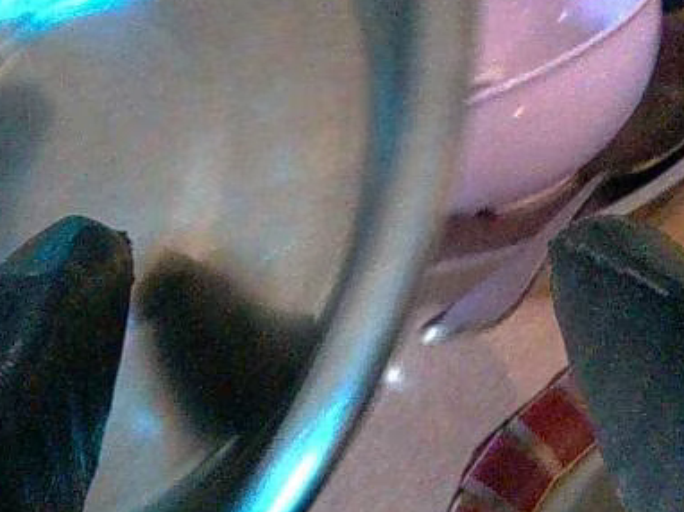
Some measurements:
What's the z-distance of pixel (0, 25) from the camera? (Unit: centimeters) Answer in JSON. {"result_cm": 14.9}
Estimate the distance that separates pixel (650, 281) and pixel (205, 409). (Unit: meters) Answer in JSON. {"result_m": 0.058}
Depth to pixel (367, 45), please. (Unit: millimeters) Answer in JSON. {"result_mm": 96}
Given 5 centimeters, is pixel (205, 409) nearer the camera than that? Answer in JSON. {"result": false}
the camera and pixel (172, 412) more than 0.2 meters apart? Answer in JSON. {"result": false}
